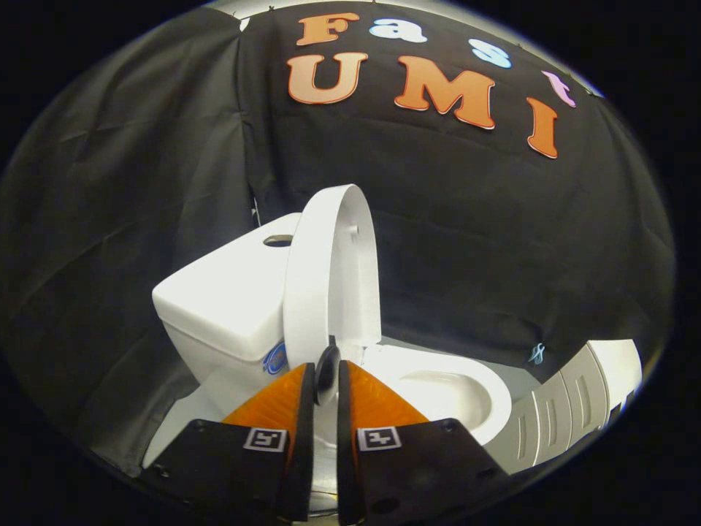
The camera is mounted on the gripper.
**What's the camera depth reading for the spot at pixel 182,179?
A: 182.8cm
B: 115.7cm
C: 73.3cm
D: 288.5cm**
C

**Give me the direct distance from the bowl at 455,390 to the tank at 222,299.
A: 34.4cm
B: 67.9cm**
B

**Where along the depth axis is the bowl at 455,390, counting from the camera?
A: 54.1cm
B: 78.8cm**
A

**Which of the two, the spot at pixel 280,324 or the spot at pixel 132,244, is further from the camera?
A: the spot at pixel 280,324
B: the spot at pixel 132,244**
B

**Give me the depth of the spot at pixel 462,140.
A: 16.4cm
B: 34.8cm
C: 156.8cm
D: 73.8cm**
D

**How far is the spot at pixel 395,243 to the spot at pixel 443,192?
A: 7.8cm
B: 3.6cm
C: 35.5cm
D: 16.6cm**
C

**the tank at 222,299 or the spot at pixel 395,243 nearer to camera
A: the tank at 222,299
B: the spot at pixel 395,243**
A

